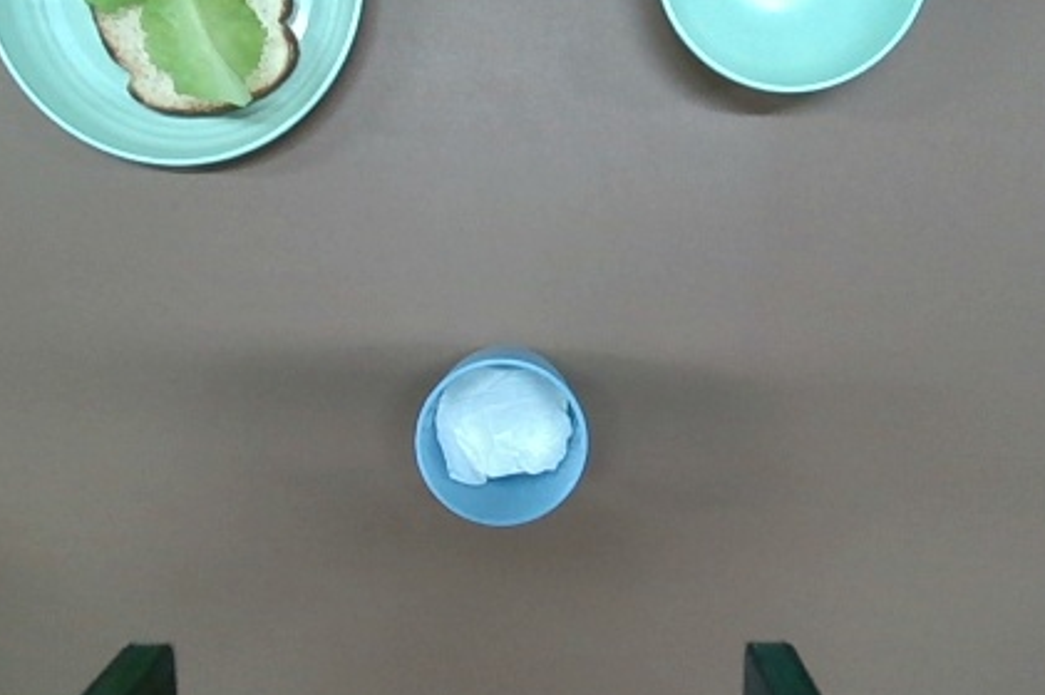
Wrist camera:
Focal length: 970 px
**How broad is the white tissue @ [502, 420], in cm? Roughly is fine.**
Something like 6 centimetres.

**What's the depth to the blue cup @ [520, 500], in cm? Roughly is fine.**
Approximately 48 centimetres.

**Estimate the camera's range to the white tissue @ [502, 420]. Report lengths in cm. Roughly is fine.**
48 centimetres, roughly.

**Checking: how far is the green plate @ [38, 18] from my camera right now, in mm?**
Maybe 503 millimetres.

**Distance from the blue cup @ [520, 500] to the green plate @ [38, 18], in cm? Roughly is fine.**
Around 36 centimetres.

